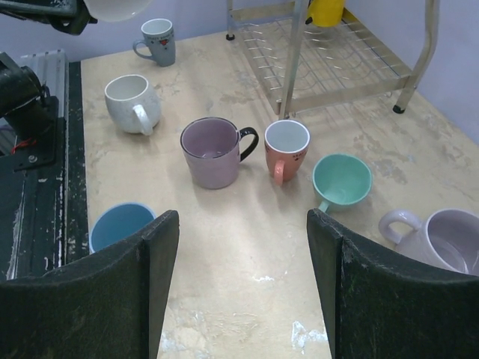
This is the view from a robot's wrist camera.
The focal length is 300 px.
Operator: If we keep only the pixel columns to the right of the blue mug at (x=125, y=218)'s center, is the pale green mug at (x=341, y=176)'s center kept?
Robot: yes
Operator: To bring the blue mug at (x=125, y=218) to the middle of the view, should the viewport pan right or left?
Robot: left
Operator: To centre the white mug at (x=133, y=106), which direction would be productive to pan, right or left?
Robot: left
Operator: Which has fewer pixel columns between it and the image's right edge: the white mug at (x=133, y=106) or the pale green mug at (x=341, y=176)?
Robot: the pale green mug
